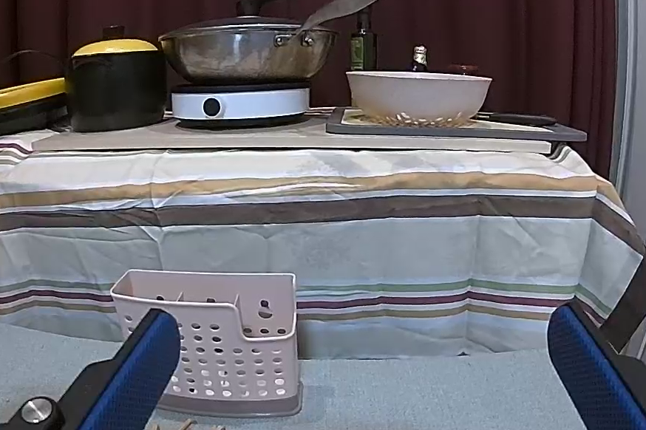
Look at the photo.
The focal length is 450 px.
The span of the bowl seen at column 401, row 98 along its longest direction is 21 centimetres.
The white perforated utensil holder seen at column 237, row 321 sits 39 centimetres from the camera.
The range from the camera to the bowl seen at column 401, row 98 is 64 centimetres.
